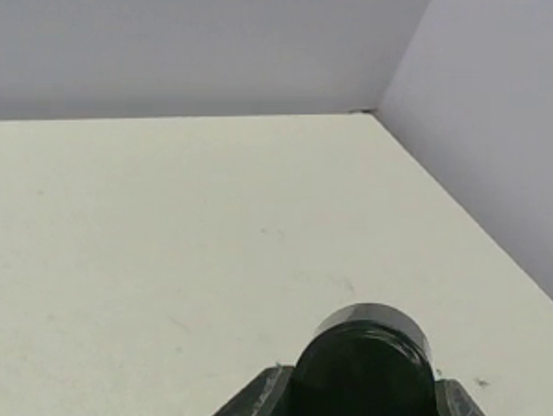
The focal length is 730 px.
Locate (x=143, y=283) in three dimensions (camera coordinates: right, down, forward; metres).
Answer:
(-0.097, 0.057, 0.557)

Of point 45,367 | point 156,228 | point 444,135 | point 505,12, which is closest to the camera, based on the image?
point 45,367

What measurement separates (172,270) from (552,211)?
427mm

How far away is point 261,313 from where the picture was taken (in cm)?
57.3

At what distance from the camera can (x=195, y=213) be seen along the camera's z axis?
0.645 m

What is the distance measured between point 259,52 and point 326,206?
17.8cm

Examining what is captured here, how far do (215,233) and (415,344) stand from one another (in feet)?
1.666

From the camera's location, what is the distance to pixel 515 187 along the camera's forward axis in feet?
2.637

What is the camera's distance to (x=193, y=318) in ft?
1.785

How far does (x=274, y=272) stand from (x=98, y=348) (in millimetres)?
173

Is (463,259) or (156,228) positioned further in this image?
(463,259)

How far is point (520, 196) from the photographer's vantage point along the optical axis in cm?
79.8

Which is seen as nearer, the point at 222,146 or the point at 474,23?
the point at 222,146

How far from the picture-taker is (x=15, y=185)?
599mm

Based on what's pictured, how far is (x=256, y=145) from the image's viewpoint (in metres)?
0.769

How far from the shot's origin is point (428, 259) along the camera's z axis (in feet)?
2.340

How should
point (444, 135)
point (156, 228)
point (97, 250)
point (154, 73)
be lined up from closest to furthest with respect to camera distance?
point (97, 250)
point (156, 228)
point (154, 73)
point (444, 135)

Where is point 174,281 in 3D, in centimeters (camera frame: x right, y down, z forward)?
(-7.6, 5.7, 57.0)

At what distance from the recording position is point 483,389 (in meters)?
0.587

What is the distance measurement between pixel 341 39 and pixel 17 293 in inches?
18.61

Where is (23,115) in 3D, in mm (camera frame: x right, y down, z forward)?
(-216, -77, 683)

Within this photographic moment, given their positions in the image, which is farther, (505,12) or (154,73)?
(505,12)

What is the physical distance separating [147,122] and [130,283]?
225 millimetres
